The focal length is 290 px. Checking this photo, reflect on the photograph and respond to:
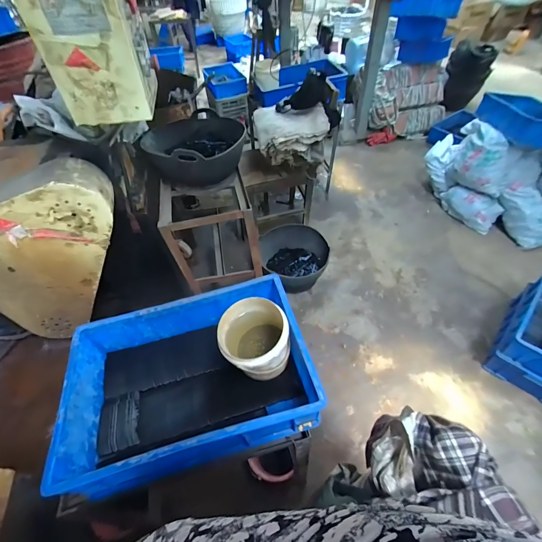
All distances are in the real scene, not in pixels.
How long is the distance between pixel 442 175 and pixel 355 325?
139.1 cm

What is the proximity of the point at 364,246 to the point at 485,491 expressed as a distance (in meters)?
1.587

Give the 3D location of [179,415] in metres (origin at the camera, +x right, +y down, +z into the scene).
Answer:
(-0.218, 0.342, 0.698)

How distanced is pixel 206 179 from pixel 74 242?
59.3cm

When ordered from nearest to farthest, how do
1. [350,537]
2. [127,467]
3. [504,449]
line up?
[350,537] → [127,467] → [504,449]

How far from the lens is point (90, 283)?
46.66 inches

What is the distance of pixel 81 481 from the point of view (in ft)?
1.680

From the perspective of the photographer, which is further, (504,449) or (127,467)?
(504,449)

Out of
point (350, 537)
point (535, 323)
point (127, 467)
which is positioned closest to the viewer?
point (350, 537)

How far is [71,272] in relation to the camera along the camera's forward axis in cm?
111.5

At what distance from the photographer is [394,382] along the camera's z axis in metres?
1.467

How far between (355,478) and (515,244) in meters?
2.035

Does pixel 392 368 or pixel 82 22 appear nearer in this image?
pixel 82 22

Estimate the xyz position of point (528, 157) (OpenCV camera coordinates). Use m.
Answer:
(1.675, -0.739, 1.909)

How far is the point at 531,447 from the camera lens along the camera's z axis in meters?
1.221

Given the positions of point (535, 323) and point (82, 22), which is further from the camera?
point (535, 323)

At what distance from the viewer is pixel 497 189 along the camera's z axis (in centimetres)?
194.1

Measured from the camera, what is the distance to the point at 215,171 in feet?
4.332

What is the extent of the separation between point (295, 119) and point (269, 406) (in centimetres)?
134.7

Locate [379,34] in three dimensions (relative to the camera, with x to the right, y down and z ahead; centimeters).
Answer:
(81.5, -178.3, 220.9)

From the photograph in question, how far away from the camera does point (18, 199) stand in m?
0.861

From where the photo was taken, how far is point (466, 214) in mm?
2033

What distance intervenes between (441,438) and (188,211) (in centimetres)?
161.6
